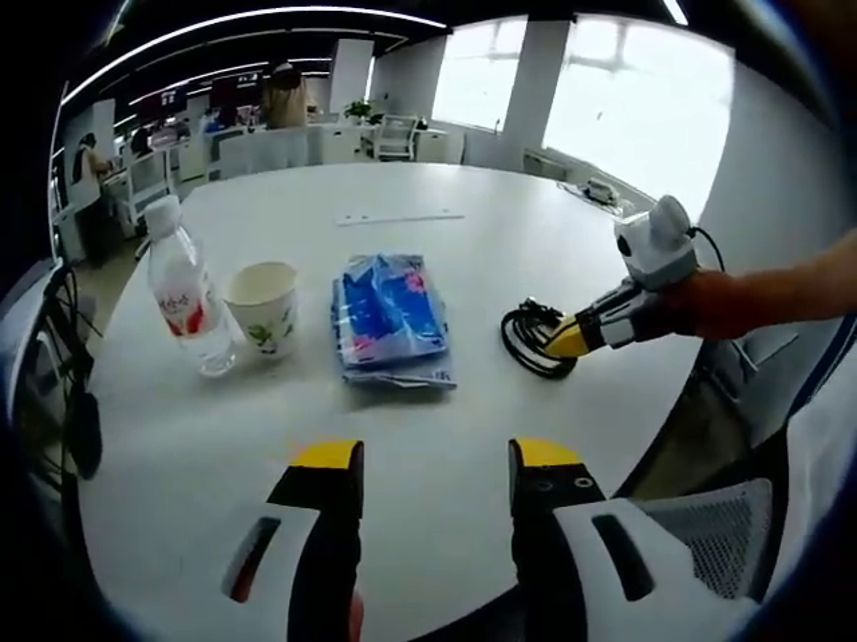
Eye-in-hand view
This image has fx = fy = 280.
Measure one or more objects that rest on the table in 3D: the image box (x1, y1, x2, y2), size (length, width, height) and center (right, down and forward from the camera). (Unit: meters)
1. blue tissue pack: [332, 254, 455, 388], [0.194, 0.118, 0.048], [-0.043, -0.014, 0.301] m

